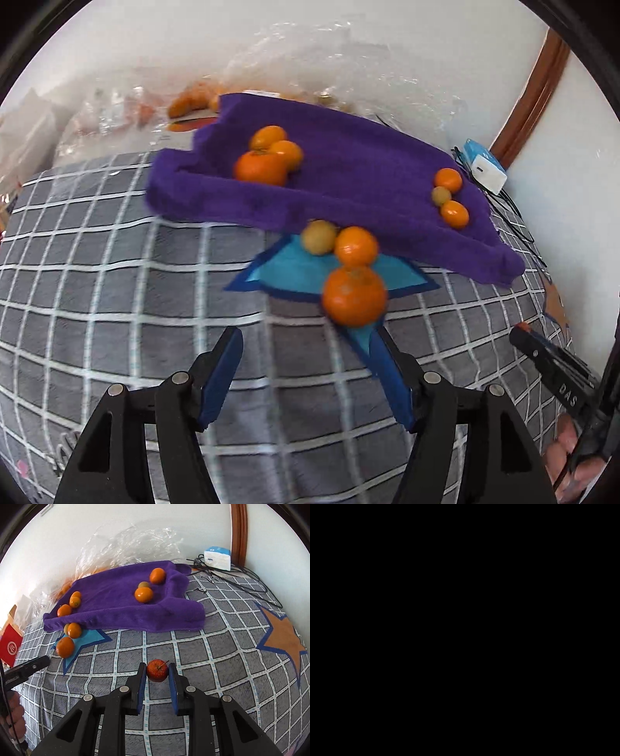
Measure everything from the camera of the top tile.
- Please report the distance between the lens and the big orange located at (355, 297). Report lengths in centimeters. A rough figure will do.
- Approximately 14 cm.
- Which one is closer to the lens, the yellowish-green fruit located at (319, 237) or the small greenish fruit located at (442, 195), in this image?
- The yellowish-green fruit.
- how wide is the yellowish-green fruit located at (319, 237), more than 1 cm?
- Yes.
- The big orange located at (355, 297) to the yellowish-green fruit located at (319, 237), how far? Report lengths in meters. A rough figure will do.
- Approximately 0.05 m.
